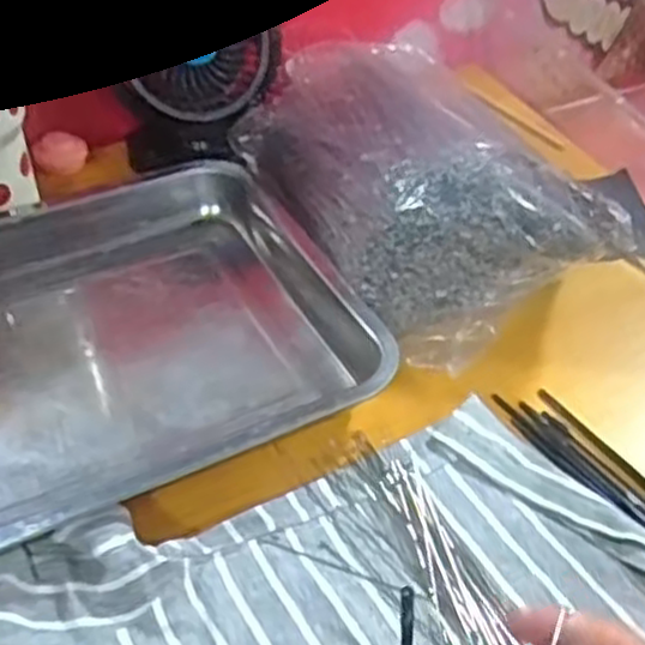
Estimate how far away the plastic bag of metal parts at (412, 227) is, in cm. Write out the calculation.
Endpoints: (294, 54), (509, 311)
Real size ≈ 22.9 cm
Size in pixels = √((509 - 294)² + (311 - 54)²) = 335 px
Focal length ≈ 850 px
Distance from the camera = focal length · real size / size in pixels = 850 · 22.9 / 335 = 58.1 cm
